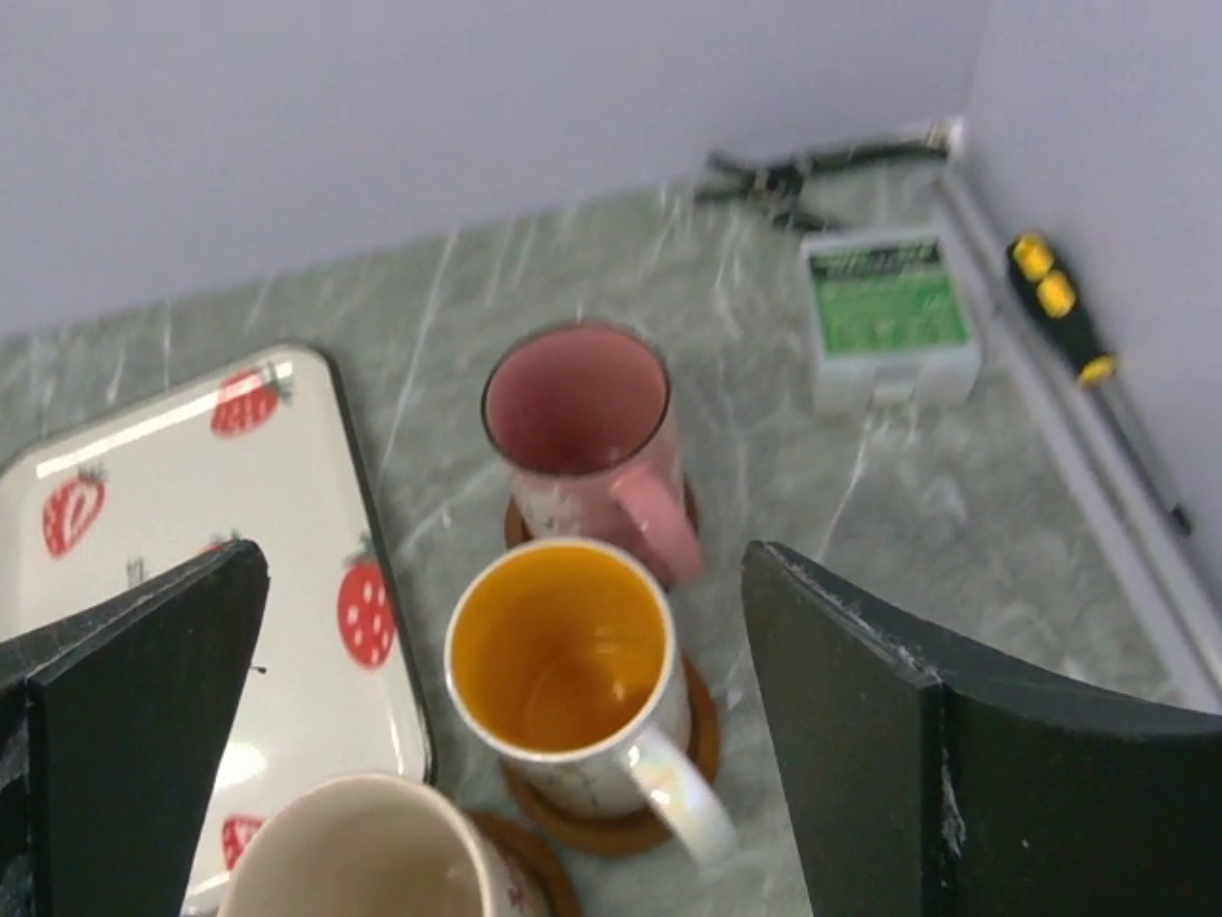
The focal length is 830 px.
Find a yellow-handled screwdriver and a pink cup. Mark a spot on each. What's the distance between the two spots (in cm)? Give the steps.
Yellow-handled screwdriver: pixel (1039, 276), depth ≈ 49.5 cm
Pink cup: pixel (577, 415), depth ≈ 41.3 cm
Gap across the image ≈ 29.6 cm
Depth gap = 49.5 - 41.3 = 8.2 cm
Total distance = √(gap across the image² + depth gap²) = √(29.6² + 8.2²) = 30.7 cm
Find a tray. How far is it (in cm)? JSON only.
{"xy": [224, 463], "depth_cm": 56.0}
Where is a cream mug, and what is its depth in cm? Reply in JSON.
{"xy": [568, 682], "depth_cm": 41.2}
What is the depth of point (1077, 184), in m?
0.47
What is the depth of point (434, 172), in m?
0.60
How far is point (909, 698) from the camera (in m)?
0.08
